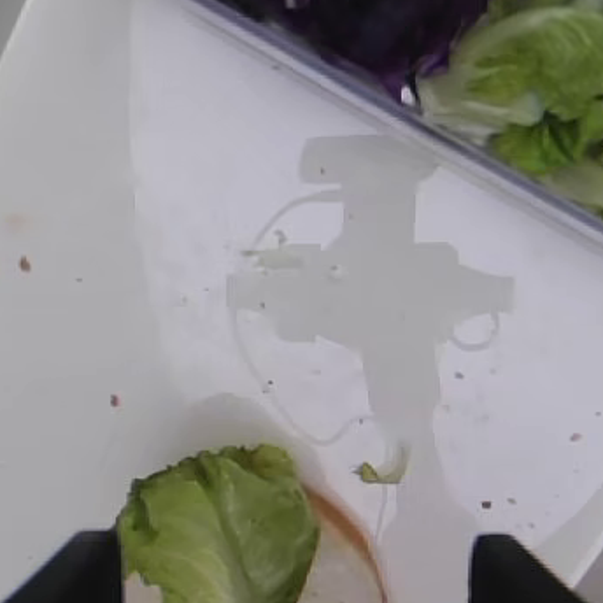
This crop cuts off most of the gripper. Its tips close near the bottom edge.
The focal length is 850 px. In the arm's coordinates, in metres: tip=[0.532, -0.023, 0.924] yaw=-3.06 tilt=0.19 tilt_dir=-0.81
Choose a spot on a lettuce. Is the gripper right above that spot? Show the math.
Lettuce: at (219, 530)
Where the gripper would land: (352, 362)
Gap right in the image ≈ -0.035 m
Gap up in the image ≈ -0.042 m
Image right, in the arm's axes = (cos(yaw), sin(yaw)) = (cos(-3.06), sin(-3.06)) = (-0.997, -0.082)
Image up, in the arm's axes = (-sin(yaw), cos(yaw)) = (0.082, -0.997)
Move = gap right × image right + gap up × image up = -0.035 × (-0.997, -0.082) + (-0.042) × (0.082, -0.997) = (0.031, 0.045) m
Goal = tip + move = (0.532, -0.023) + (0.031, 0.045) = (0.563, 0.022) m
Length of the move = √(0.031² + 0.045²) = 0.055 m
Lined up (within 0.02 m)? 0.055 ≥ 0.02, so no
